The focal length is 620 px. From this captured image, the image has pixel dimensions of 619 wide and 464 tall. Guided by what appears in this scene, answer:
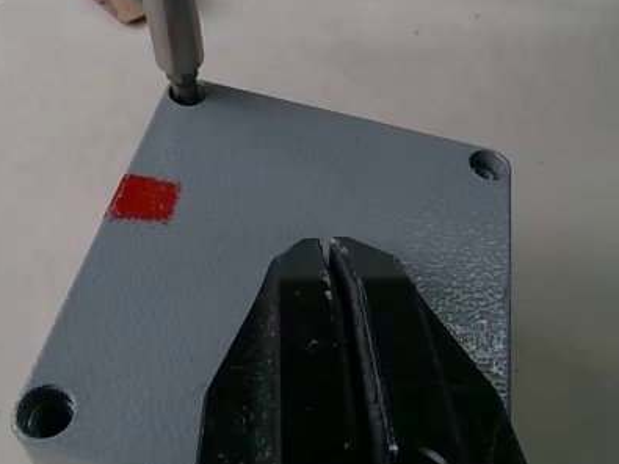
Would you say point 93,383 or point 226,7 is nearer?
point 93,383

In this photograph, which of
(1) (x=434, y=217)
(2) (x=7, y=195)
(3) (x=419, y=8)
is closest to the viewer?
(1) (x=434, y=217)

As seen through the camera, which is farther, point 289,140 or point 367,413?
point 289,140

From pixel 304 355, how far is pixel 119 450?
3.3cm

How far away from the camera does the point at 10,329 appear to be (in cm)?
14.6

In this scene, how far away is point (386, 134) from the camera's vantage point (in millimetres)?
124

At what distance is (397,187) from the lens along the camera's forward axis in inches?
4.60

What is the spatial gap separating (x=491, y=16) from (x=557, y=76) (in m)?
0.04

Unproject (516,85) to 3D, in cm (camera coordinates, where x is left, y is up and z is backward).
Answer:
(-7.3, 5.2, -22.3)

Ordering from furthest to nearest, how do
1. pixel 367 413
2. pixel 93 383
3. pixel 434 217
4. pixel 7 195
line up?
pixel 7 195, pixel 434 217, pixel 93 383, pixel 367 413

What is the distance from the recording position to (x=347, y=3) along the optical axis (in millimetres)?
233

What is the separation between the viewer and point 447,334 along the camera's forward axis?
3.00 inches

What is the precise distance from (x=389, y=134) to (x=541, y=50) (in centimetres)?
14.2

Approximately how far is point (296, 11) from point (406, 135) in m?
0.12

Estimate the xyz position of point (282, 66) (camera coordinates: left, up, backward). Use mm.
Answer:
(9, 57, -210)

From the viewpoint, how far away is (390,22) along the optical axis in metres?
0.23

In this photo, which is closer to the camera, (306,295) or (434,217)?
(306,295)

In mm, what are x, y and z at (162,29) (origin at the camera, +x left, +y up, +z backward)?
(26, 36, -107)

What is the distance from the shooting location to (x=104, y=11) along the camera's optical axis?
21.1cm

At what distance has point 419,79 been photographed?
0.22 meters

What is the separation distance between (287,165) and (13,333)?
8.3 centimetres

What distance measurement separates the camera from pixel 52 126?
18.1 centimetres

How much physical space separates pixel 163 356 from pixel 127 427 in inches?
0.44
